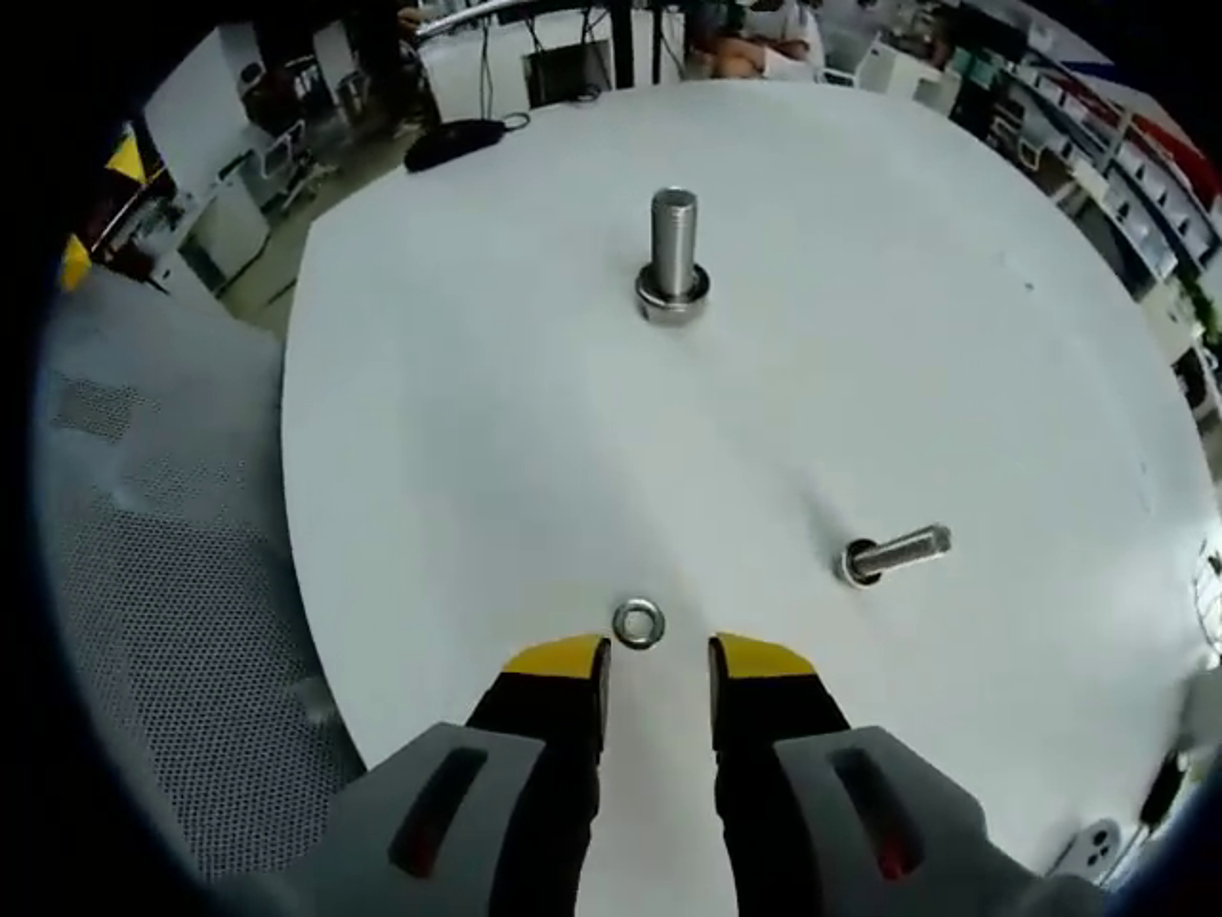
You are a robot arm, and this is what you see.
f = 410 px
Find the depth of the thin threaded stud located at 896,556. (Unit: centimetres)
10.9
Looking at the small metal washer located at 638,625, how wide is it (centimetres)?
2.0
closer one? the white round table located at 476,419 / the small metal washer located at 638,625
small metal washer
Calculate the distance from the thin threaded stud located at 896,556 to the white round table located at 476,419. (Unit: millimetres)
177
